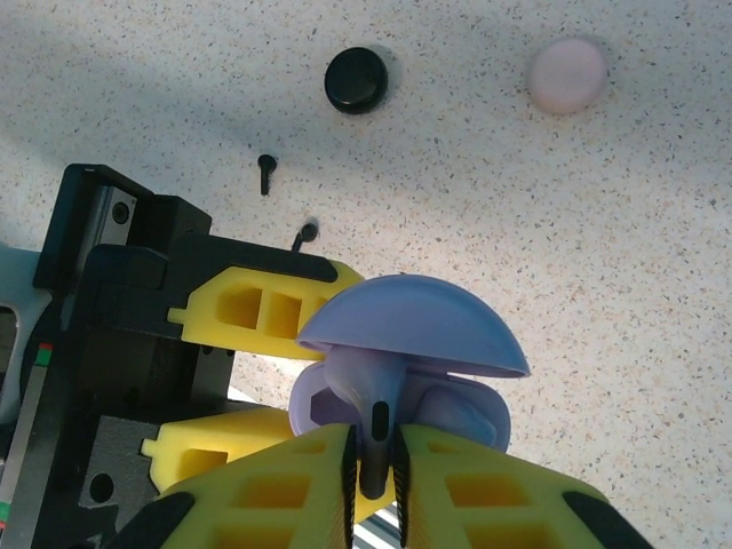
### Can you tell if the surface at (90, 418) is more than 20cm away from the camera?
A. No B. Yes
A. No

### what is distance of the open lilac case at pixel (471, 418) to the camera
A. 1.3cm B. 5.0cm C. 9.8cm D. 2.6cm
C. 9.8cm

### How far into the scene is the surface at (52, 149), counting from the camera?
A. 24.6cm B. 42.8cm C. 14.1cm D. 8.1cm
B. 42.8cm

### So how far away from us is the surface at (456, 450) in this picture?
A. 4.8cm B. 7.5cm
B. 7.5cm

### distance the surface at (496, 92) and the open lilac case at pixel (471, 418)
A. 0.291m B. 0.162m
A. 0.291m

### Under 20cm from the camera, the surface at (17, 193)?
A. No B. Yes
A. No

